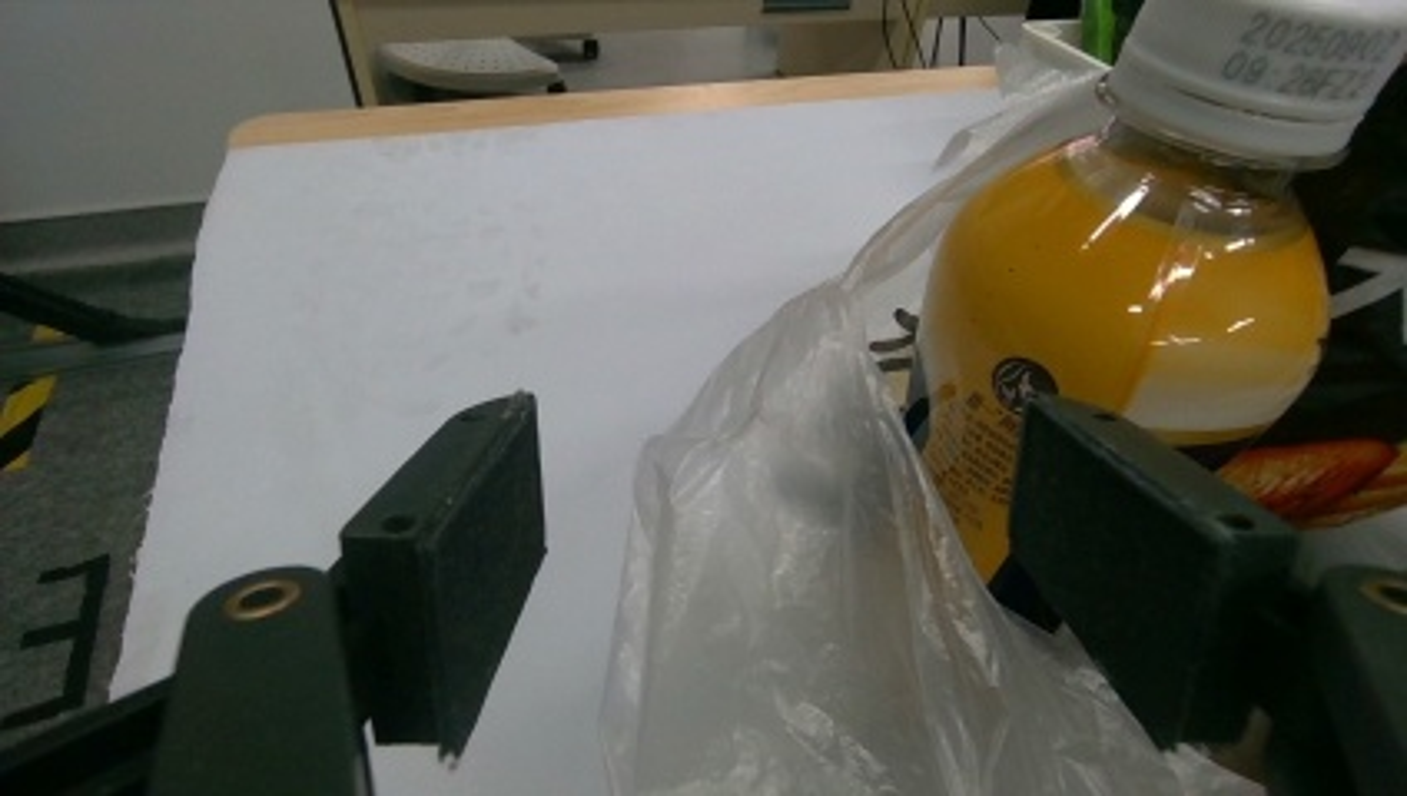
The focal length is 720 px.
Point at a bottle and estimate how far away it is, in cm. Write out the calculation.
Pixel: (1126, 293)
Opposite edges: (1045, 156), (1302, 387)
Apparent span = sqrt((1302 - 1045)^2 + (387 - 156)^2) = 346 px
Physical span ≈ 5.1 cm
Distance = focal length * physical span / apparent span = 720 * 5.1 / 346 = 10.6 cm
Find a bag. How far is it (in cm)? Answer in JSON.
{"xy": [827, 671], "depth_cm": 18.0}
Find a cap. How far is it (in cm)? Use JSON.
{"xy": [1249, 74], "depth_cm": 8.9}
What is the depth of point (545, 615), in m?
0.200
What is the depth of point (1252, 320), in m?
0.101
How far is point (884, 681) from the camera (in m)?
0.176
